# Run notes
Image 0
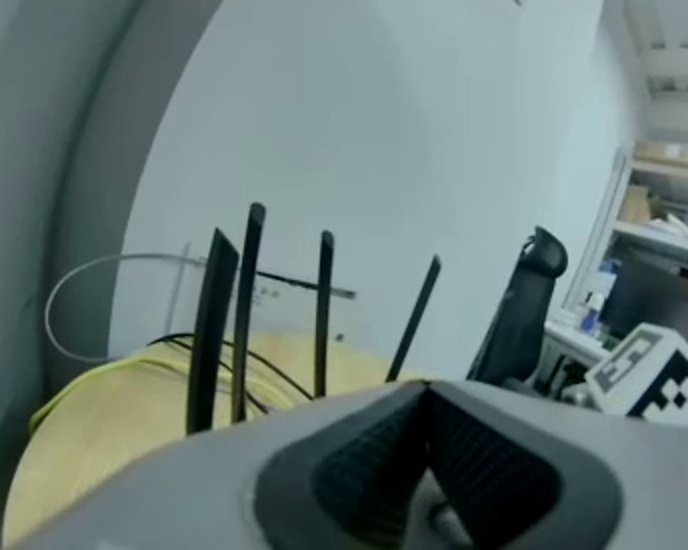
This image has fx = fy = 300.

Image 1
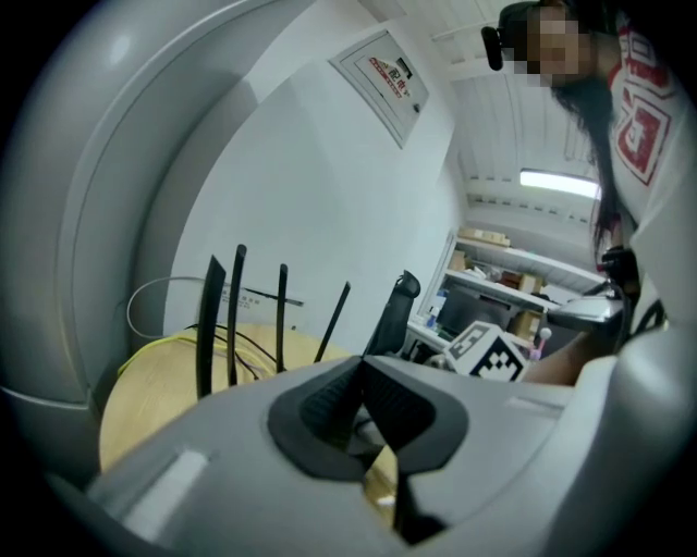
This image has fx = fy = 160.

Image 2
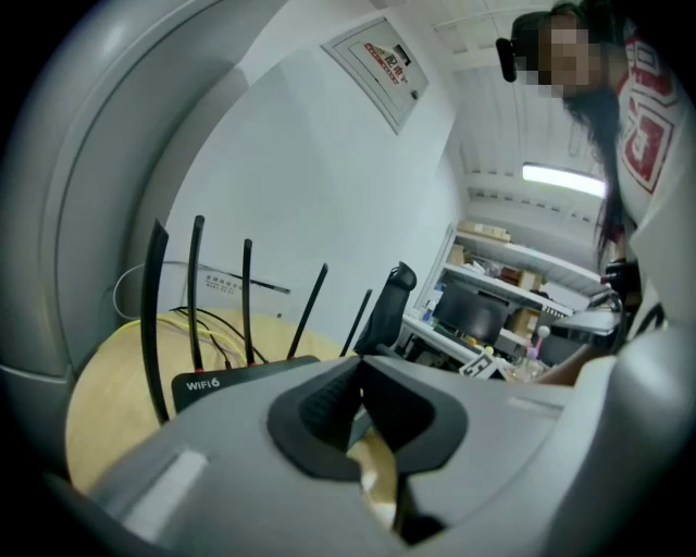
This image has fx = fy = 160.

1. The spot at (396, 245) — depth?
Roughly 826 millimetres
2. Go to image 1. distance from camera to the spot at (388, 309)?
Roughly 1081 millimetres
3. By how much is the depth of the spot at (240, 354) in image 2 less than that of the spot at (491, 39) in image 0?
228 millimetres
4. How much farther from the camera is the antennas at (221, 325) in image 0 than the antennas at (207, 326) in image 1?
42 millimetres
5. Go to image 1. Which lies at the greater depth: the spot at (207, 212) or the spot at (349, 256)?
The spot at (349, 256)
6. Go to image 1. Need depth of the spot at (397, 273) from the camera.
Roughly 873 millimetres
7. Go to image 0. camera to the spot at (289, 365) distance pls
Roughly 441 millimetres
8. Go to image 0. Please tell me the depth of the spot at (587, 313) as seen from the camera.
Roughly 1231 millimetres
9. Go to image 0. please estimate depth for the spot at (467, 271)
Roughly 713 millimetres
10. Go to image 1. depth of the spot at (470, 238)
Roughly 1596 millimetres
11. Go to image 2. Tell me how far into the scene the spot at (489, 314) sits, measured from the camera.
Roughly 1133 millimetres
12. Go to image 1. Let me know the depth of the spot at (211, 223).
Roughly 317 millimetres
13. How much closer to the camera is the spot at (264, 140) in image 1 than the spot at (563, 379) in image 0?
837 millimetres
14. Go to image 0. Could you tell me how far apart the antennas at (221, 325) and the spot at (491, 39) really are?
Roughly 732 millimetres
